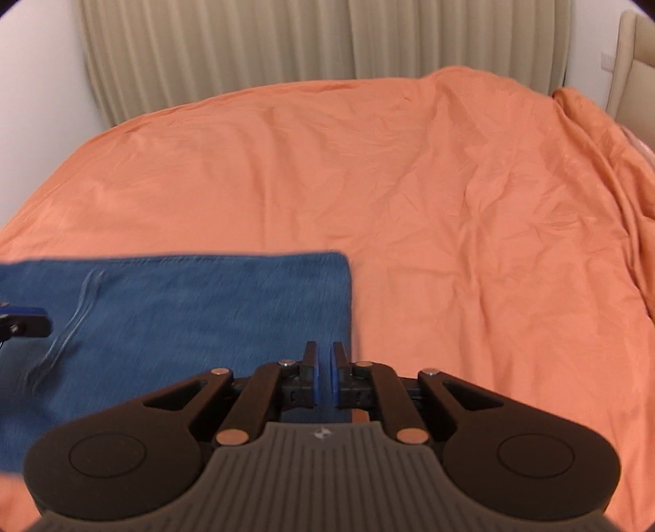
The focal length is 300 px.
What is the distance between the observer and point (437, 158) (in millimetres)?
385

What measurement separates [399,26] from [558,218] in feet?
3.80

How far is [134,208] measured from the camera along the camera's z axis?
14.42 inches

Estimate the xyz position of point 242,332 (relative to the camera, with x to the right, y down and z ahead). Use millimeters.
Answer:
(-67, 43, 228)

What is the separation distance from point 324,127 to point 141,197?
316mm

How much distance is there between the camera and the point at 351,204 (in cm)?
32.4

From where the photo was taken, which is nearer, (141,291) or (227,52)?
(141,291)

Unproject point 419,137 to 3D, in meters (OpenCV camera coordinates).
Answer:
(0.140, -0.214, 0.424)

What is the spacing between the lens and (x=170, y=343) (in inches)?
8.72

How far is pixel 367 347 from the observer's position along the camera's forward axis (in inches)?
8.67

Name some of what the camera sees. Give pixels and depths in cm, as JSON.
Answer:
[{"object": "orange bed cover", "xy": [450, 204], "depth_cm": 32.0}, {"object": "jeans", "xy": [184, 310], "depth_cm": 24.0}]

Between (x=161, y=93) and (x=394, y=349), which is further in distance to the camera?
(x=161, y=93)

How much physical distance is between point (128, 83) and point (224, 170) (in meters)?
1.33

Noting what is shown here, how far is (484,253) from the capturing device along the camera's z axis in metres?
0.27

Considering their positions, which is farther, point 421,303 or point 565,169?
point 565,169

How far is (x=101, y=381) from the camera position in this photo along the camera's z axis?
19.3 cm

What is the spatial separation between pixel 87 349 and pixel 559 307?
428 millimetres

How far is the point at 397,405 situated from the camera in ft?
0.23
